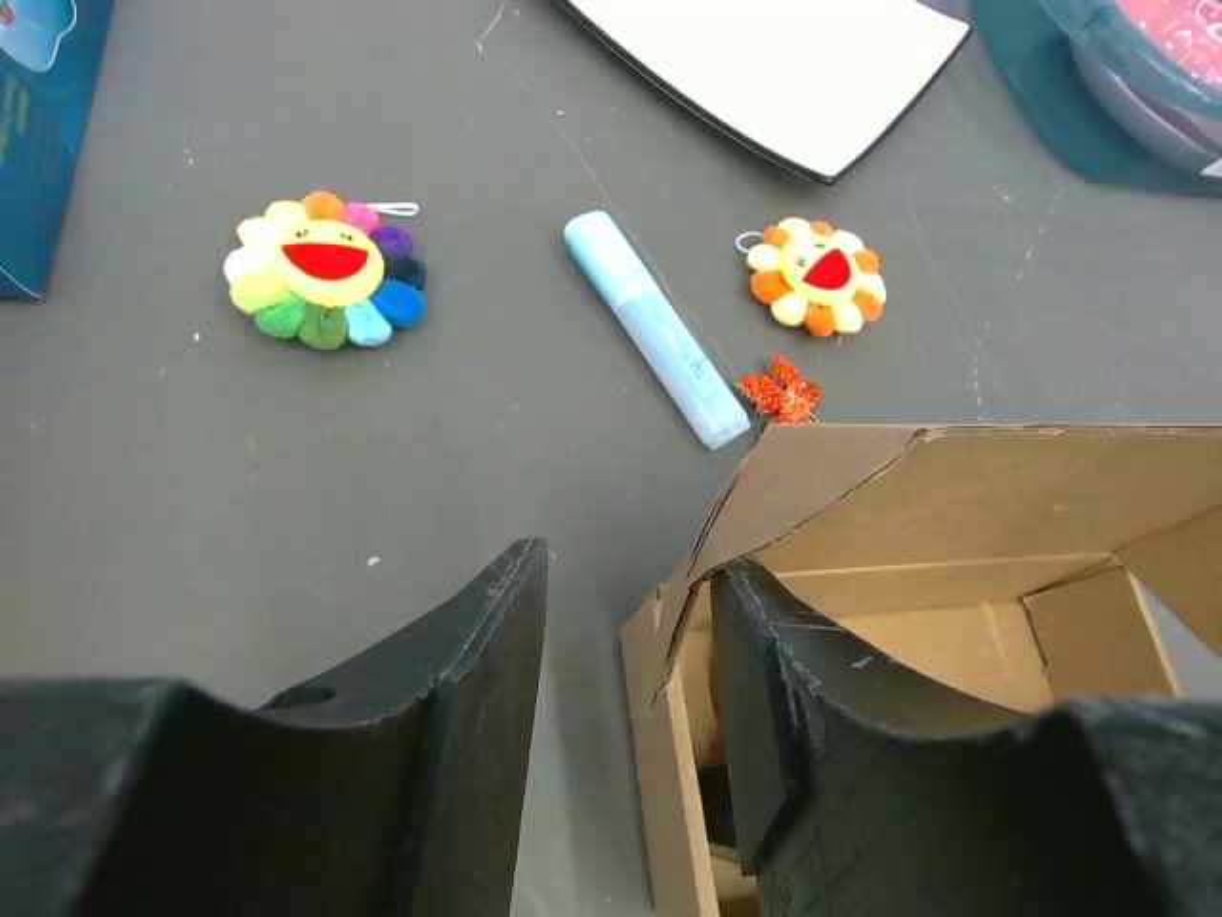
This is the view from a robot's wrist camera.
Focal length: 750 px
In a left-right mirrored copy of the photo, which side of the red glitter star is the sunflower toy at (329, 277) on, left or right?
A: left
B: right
B
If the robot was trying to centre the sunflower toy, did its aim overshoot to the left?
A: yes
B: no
B
